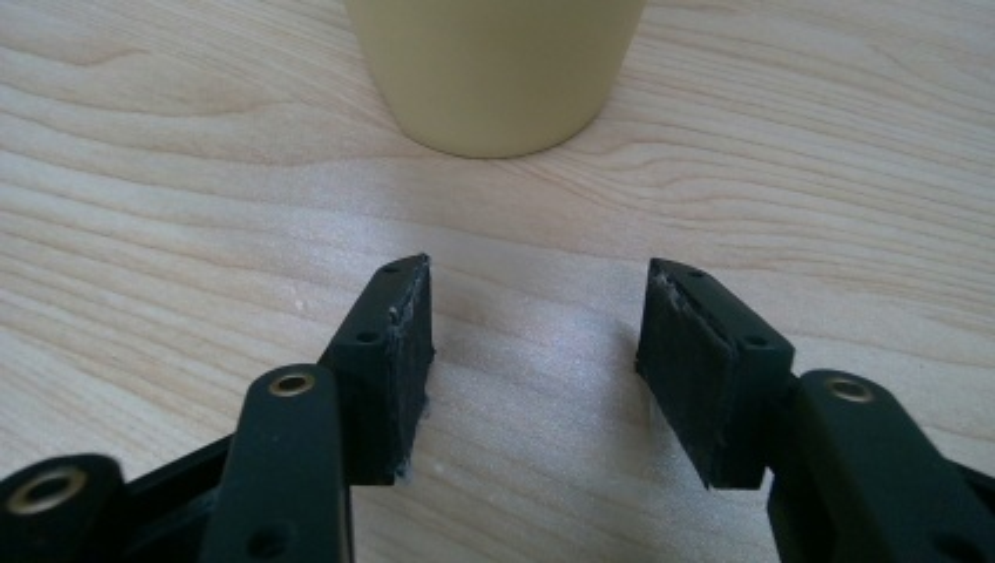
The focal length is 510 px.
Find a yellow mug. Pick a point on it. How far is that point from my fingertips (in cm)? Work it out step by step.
Where the fingertips would meet: pixel (537, 311), depth ≈ 11.2 cm
Yellow mug: pixel (496, 69), depth ≈ 10.6 cm
Forward = object depth - fingertip depth = 10.6 - 11.2 = -0.6 cm
Right of the fingertips ≈ -0.9 cm
Down from the fingertips ≈ -5.1 cm
Distance = √(forward² + right² + down²) = √((-0.6)² + (-0.9)² + (-5.1)²) = 5.2 cm
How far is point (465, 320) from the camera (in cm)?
11.3
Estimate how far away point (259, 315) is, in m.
0.113
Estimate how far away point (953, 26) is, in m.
0.164
